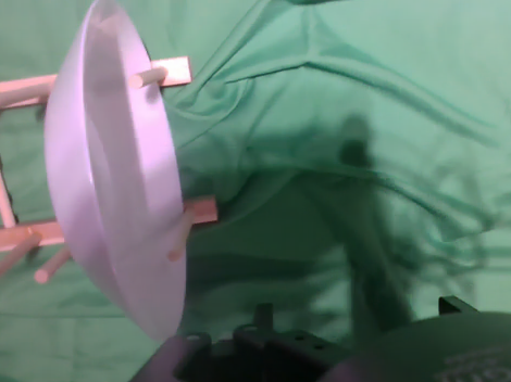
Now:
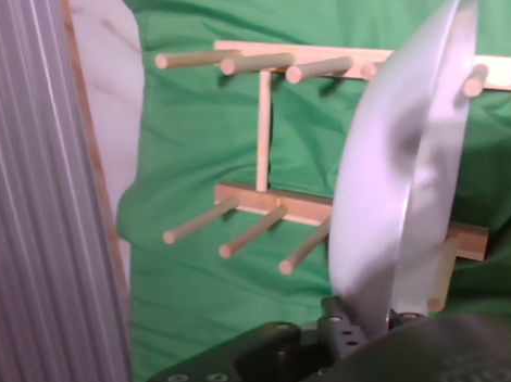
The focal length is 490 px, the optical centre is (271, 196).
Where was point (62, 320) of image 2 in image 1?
out of view
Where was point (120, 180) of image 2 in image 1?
out of view
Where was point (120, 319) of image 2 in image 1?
out of view
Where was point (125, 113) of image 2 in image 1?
out of view
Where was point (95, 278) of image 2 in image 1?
out of view
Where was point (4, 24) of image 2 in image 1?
out of view
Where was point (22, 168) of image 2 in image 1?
out of view
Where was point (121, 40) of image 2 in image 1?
out of view
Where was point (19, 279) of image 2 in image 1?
out of view
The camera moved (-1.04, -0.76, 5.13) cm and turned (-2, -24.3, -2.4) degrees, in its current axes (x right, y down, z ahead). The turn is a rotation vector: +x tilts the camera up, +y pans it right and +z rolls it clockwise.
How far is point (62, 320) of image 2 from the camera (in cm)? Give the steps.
Match in image 1: out of view, so can't triangulate
Depth by eye ≈ 57.7 cm
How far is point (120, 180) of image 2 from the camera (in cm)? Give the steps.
Match in image 1: out of view, so can't triangulate
Depth by eye ≈ 47.9 cm
